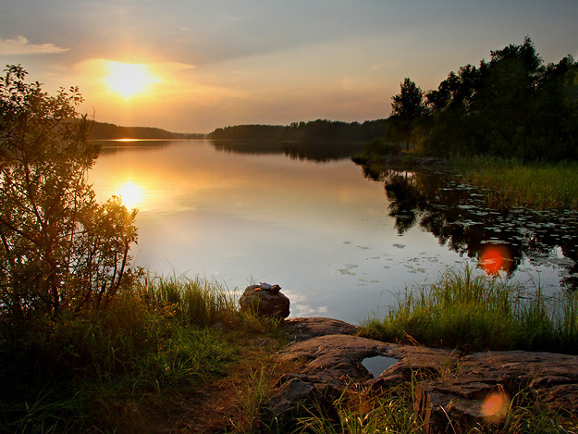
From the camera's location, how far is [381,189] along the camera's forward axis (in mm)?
27991

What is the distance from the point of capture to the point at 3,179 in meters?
4.54

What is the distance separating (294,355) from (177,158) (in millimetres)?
56589

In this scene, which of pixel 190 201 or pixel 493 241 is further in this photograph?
pixel 190 201

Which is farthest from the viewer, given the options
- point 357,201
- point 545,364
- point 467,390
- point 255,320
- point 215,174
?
point 215,174

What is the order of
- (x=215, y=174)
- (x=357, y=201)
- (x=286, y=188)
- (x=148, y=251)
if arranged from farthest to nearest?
1. (x=215, y=174)
2. (x=286, y=188)
3. (x=357, y=201)
4. (x=148, y=251)

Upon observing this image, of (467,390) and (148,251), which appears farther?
(148,251)

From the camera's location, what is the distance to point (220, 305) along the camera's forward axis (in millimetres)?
6763

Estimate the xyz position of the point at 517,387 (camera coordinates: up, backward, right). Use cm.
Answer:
(-157, -386, 211)

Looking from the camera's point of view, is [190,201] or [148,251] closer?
[148,251]

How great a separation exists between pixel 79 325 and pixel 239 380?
5.39 feet

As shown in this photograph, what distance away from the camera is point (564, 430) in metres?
3.00

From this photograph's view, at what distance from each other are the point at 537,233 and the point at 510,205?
201 inches

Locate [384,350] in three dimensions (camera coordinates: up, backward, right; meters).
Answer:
(-1.71, -5.37, 1.22)

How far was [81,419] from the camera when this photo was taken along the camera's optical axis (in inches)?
135

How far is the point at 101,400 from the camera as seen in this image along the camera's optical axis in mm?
3570

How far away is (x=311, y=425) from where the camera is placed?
340cm

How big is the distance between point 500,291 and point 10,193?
808cm

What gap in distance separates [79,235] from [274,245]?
338 inches

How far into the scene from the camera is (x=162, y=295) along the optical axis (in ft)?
22.3

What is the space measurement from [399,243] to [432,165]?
112 ft

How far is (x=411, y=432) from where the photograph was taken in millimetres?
3056

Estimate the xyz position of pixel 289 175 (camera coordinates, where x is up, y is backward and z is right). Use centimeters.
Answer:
(369, -3725, 1)
